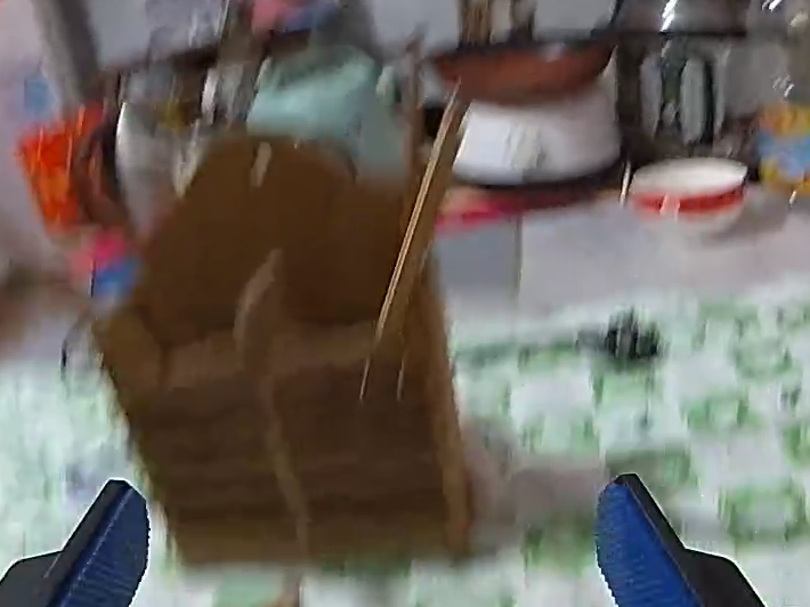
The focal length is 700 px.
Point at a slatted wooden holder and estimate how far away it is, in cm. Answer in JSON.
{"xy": [240, 342], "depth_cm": 26.9}
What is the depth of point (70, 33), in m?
2.28
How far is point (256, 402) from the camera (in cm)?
27.9
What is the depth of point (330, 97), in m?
0.85
